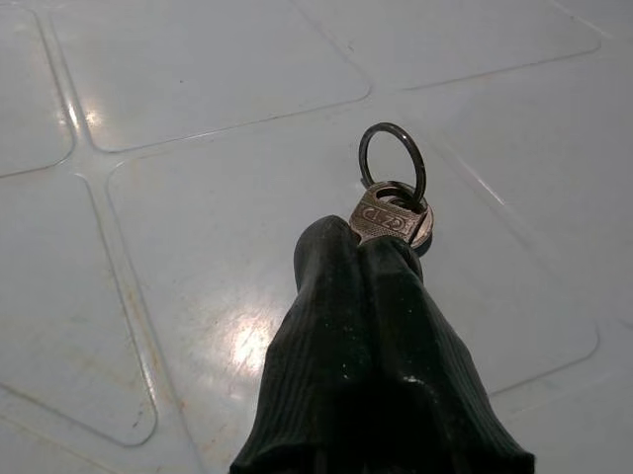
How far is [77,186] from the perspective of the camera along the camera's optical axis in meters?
0.121

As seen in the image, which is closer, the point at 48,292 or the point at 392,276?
the point at 392,276

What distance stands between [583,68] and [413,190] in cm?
9.8

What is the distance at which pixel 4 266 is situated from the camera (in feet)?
0.342

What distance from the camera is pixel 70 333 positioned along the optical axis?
0.095 metres

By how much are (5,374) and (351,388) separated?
82 mm

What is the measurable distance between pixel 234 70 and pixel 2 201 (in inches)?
3.53

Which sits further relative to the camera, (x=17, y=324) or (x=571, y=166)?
(x=571, y=166)

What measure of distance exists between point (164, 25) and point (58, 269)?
11.9 cm

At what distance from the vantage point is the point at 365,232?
0.127 metres

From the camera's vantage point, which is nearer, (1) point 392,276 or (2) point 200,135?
(1) point 392,276

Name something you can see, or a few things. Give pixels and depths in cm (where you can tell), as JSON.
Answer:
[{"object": "thin dark metal ring", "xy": [391, 163]}, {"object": "small brass-coloured key", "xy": [391, 216], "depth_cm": 13.5}]

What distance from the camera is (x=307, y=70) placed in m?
0.157

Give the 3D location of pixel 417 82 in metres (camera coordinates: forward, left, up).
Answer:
(0.156, -0.039, 0.058)

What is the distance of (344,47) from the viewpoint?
0.168 metres

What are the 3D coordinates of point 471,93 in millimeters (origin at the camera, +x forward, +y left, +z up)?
(154, -59, 54)

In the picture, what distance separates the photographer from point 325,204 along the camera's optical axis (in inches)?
4.69

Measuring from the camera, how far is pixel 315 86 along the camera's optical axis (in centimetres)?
15.2
